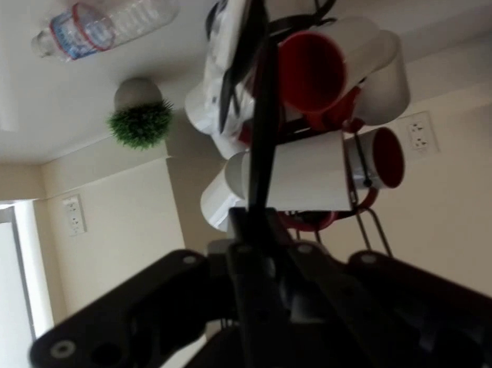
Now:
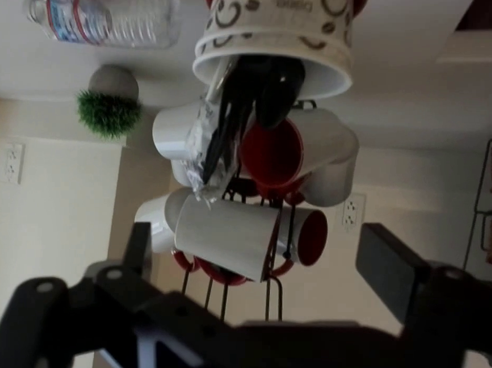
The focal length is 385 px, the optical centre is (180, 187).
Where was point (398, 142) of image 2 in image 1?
[439, 44]
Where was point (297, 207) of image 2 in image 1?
[360, 133]
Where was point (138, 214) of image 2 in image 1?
[204, 202]
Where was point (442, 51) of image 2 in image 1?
out of view
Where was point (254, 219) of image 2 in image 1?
[318, 148]
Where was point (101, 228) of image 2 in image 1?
[174, 242]
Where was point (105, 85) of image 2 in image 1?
[128, 98]
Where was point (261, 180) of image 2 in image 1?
[307, 109]
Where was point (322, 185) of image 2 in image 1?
[377, 101]
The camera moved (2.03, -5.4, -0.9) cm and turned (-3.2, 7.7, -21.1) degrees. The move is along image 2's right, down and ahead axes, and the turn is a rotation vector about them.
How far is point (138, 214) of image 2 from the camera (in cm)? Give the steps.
In image 1: (204, 202)
Lens distortion: small
Without the rotation = (204, 202) rotated by (3.2, -7.7, 21.1) degrees = (150, 179)
Shift in y = 179 − 214 = -35 px
Pixels from centre = 179 − 187 = -8 px
Depth = (focal length × move down − pixels from centre × move ahead) / shift = (385 × (-5.4) − (-8) × (-0.9)) / (-35) = (-2079 − 7.2) / (-35) = -2086.2 / (-35) = 59.6 cm
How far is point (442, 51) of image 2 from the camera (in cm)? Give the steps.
In image 1: out of view, so can't triangulate
Depth ≈ 47.2 cm
